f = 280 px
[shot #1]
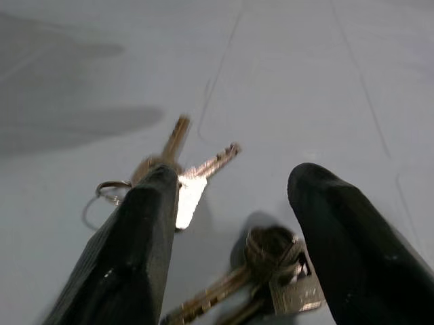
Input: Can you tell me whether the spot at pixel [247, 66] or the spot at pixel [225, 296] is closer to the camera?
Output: The spot at pixel [225, 296]
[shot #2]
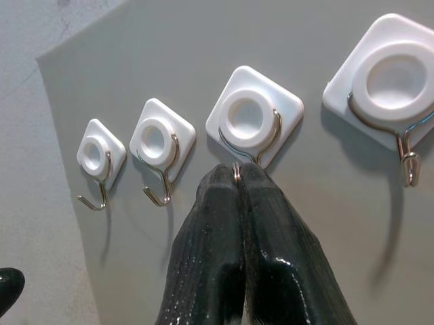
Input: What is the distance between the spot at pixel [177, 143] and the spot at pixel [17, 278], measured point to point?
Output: 10.6cm
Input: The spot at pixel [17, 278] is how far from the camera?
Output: 13.9cm
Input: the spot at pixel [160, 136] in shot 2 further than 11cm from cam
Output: Yes
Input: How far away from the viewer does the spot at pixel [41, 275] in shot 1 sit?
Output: 8.7cm
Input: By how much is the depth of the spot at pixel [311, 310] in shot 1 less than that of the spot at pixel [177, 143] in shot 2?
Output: 6.4cm
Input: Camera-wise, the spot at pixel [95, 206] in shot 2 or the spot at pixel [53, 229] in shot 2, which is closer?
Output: The spot at pixel [95, 206] in shot 2
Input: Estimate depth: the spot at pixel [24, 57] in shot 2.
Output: 23.6cm
